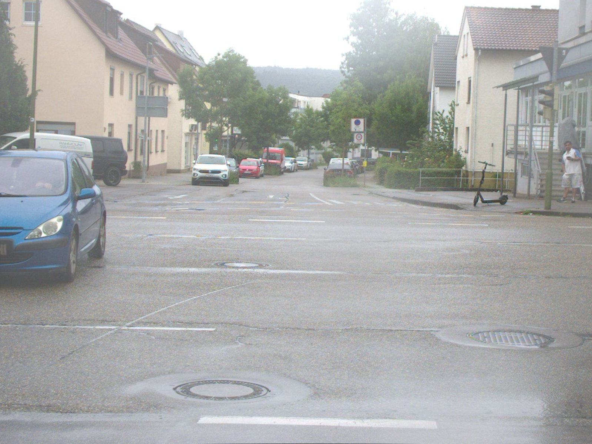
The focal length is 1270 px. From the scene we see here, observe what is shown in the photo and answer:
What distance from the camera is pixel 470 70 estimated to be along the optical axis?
251 ft

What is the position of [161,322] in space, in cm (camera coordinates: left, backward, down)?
(129, -1213, 95)

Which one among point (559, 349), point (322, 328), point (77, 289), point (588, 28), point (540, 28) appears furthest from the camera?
point (540, 28)

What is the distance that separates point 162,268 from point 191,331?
4676mm

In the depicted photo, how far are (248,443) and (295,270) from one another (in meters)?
8.88

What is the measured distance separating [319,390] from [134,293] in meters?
5.35

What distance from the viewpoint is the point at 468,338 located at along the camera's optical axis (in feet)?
37.6

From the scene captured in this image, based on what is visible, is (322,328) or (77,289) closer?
(322,328)

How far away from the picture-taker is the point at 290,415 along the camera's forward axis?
27.6 feet

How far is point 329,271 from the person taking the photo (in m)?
16.8

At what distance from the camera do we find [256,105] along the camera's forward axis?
73.3 metres

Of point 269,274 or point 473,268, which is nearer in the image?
point 269,274

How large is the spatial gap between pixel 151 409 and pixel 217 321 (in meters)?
3.68

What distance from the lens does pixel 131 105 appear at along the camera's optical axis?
219 feet

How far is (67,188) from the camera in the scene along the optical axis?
16.0 m

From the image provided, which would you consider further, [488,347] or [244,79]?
[244,79]

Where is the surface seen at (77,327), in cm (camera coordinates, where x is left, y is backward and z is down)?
(203, -1179, 98)

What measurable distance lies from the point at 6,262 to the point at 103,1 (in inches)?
2042

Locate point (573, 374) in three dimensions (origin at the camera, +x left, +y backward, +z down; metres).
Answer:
(-2.17, -9.90, 1.19)

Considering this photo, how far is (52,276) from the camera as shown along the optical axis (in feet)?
49.0

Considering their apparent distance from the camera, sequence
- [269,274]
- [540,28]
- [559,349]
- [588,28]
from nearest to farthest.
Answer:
[559,349] < [269,274] < [588,28] < [540,28]

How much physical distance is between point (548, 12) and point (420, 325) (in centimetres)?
6357

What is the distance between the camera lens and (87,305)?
13105 mm
